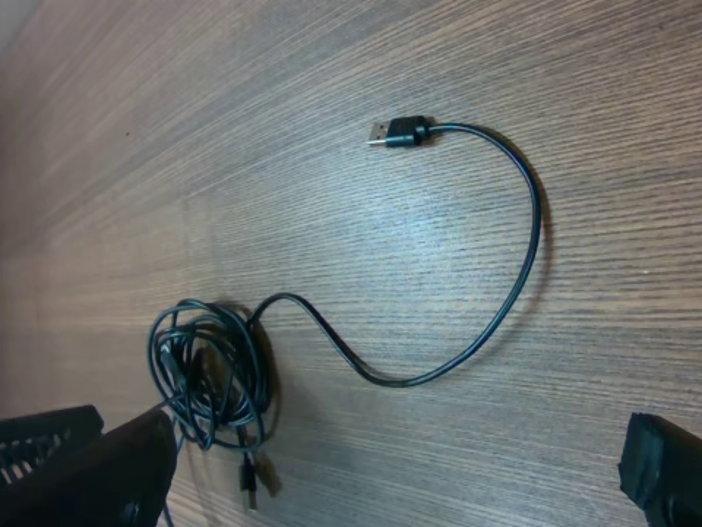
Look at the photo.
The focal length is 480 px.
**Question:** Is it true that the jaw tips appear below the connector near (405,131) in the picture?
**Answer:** yes

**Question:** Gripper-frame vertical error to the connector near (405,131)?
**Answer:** 1.3 inches up

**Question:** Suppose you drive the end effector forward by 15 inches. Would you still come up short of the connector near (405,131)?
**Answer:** no

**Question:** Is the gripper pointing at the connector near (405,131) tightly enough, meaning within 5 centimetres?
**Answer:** yes

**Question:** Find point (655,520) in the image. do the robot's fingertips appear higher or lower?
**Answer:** higher

